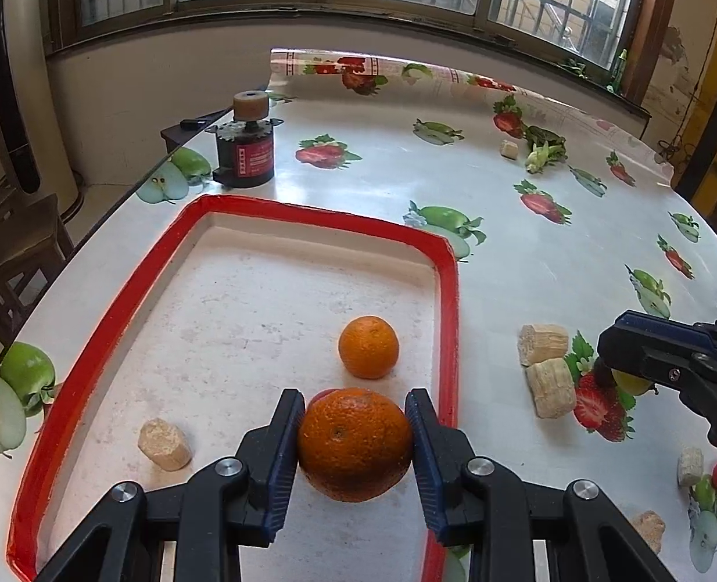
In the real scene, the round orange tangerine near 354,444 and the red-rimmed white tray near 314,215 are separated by 20 cm, point to point.
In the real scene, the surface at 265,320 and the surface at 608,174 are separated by 66 cm, point to point.
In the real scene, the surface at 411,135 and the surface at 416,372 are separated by 37 cm, point to point.
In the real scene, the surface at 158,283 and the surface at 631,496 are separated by 36 cm, point to point.
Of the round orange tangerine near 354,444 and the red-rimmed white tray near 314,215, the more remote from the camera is the red-rimmed white tray.
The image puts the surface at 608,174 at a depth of 53 cm.
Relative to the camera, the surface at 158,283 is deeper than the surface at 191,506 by 16 cm.
